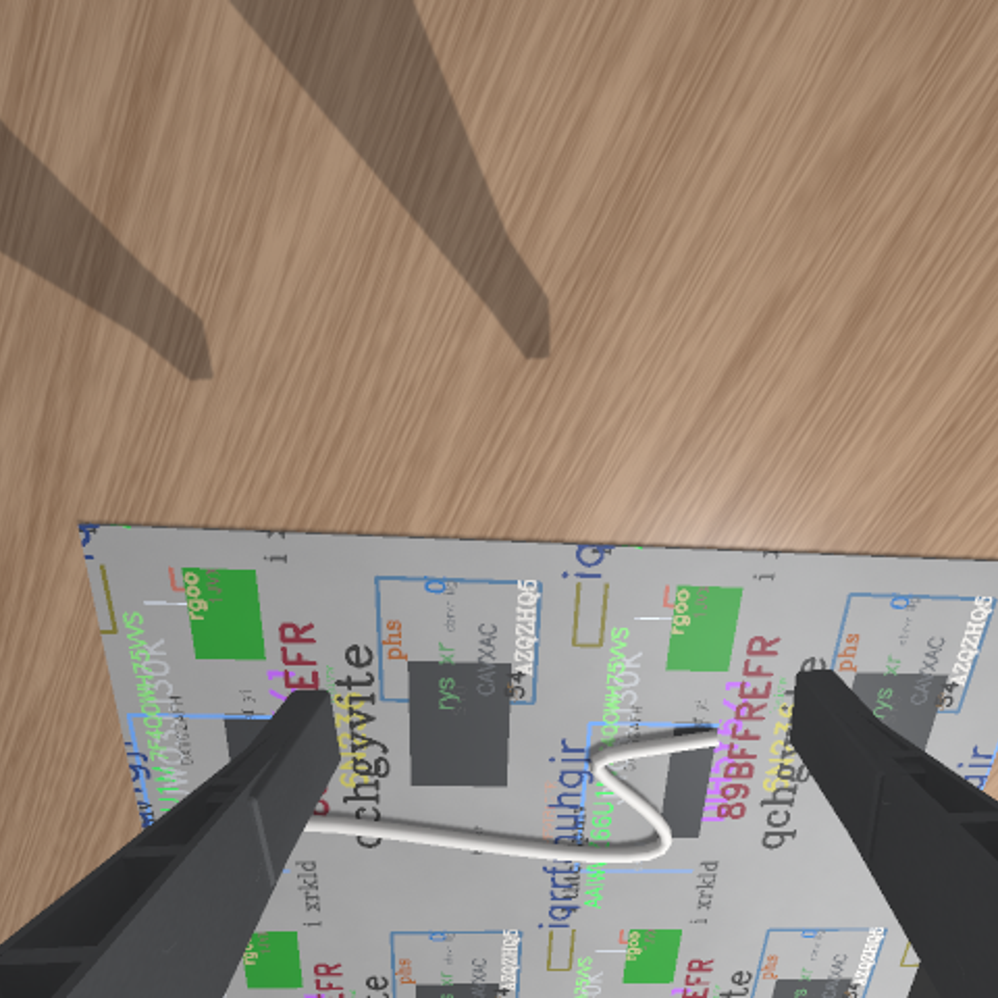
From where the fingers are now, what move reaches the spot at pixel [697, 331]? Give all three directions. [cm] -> 5.2 centimeters to the right, 8.6 centimeters up, 10.3 centimeters forward
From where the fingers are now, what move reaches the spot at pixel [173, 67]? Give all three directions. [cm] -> 12.0 centimeters to the left, 16.4 centimeters up, 9.5 centimeters forward
